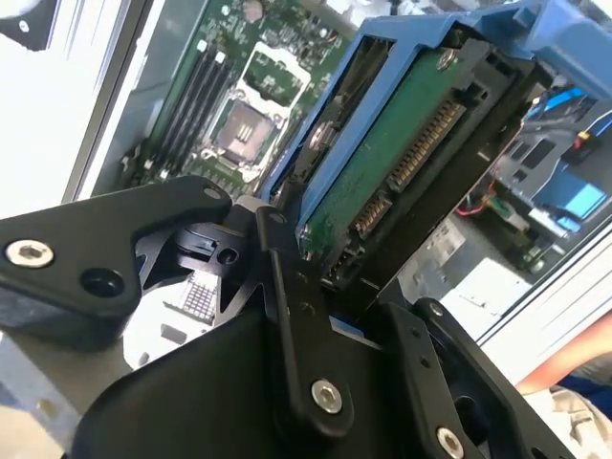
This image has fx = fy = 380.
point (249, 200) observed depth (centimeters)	13.1
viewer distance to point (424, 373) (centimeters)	8.5
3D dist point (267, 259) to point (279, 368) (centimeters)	3.4
